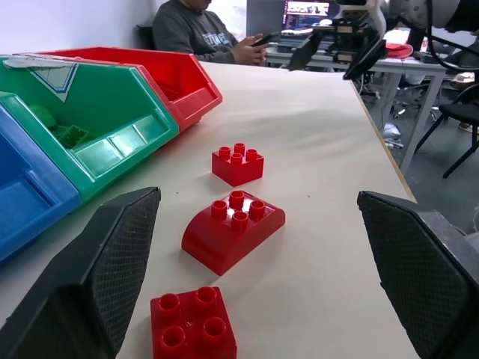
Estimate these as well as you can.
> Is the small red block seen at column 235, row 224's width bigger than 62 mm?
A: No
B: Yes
A
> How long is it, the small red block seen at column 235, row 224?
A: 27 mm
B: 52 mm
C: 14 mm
B
